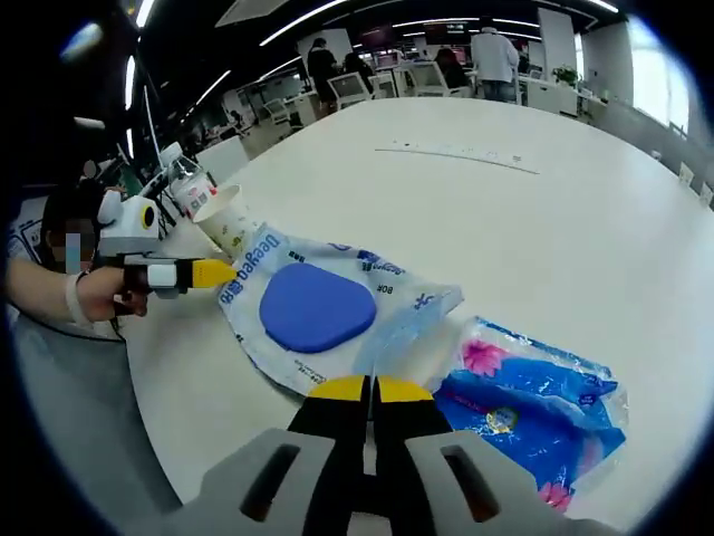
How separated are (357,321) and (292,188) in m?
0.300

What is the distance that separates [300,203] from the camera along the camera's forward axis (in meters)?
0.327

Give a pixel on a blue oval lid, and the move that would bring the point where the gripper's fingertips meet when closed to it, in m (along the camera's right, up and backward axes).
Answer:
(318, 307), offset (-0.050, 0.026, -0.055)

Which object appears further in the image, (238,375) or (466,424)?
(238,375)

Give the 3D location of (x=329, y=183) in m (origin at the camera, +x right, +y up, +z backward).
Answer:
(-0.059, 0.136, -0.348)

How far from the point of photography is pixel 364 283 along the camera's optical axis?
19.1 cm

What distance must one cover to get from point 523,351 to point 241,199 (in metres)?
0.301

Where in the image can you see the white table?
(580, 223)

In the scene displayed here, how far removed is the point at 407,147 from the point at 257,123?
18.404 feet

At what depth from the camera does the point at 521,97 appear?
1664 millimetres

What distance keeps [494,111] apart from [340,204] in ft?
1.968

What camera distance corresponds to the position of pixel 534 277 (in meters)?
0.164

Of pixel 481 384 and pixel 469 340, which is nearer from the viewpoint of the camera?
pixel 481 384

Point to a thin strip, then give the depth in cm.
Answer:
(457, 156), 32.4 cm

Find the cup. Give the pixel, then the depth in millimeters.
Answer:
(229, 223), 224 millimeters

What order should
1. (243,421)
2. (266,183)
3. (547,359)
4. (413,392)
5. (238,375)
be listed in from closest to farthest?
1. (413,392)
2. (547,359)
3. (243,421)
4. (238,375)
5. (266,183)

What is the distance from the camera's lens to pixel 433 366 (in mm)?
144

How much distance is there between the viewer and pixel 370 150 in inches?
16.05

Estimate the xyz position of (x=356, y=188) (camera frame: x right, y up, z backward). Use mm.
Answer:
(-15, 117, -318)

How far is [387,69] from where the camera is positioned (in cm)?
247.9

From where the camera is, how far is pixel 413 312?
154mm
